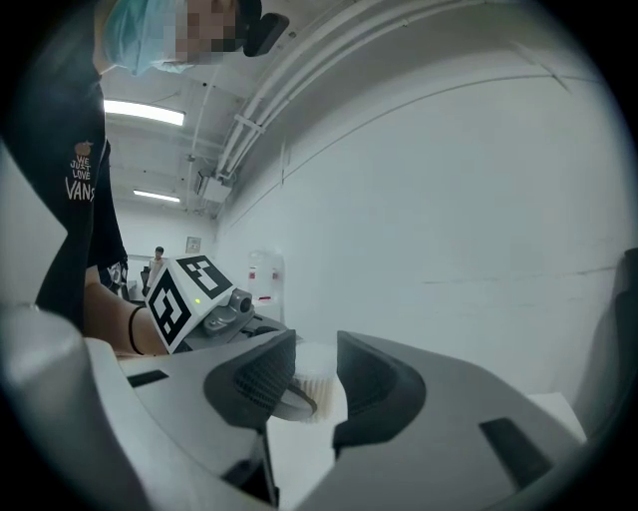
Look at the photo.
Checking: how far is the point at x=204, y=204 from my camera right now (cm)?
Around 337.8 cm.

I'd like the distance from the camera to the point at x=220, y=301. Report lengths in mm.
The point at x=220, y=301 sits about 133 mm away.

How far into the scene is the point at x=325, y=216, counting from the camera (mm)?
Somewhere near 1012 mm.

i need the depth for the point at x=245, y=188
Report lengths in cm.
The point at x=245, y=188 sits about 237.8 cm away.

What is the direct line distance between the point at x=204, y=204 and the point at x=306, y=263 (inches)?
About 157.3 in.

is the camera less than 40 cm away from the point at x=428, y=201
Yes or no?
no

